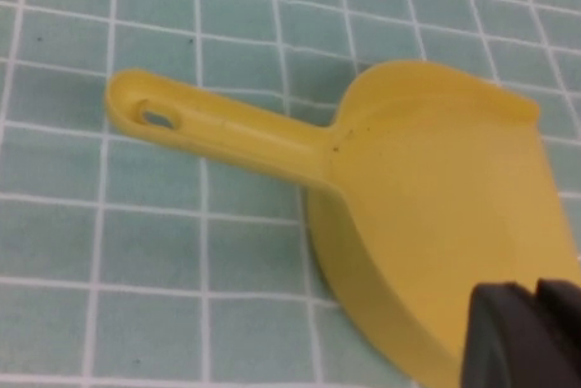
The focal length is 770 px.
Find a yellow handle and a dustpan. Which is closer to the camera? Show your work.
Yellow handle: at (153, 108), depth ≈ 32.7 cm
Dustpan: at (432, 199), depth ≈ 42.0 cm
Comparison: 32.7 < 42.0
Answer: yellow handle
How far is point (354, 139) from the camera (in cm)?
43.2
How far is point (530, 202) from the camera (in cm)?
43.9
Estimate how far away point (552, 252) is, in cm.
42.2
